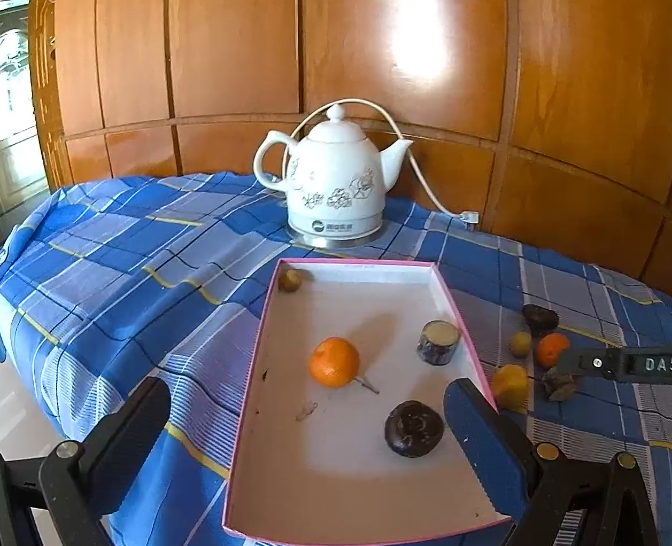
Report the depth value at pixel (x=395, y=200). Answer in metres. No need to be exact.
Around 0.63 m.
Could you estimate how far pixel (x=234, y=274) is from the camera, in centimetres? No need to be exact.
Around 41 cm.
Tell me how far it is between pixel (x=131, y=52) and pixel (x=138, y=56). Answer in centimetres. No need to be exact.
Around 4 cm.
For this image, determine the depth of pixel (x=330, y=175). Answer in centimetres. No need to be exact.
Around 43 cm.
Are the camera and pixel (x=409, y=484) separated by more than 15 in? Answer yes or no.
No.
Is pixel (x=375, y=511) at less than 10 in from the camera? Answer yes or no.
Yes.
